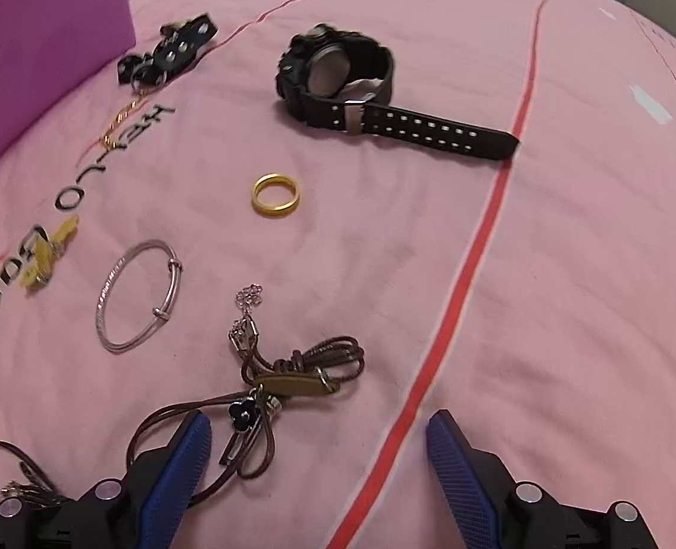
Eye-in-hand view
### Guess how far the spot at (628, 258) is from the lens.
141 millimetres or so.

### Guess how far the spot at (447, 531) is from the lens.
88 millimetres or so.

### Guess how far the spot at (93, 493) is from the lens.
58 millimetres or so.

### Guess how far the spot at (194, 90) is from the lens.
222 millimetres or so.

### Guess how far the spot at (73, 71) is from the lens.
243 millimetres or so.

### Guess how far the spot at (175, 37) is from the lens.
236 millimetres or so.

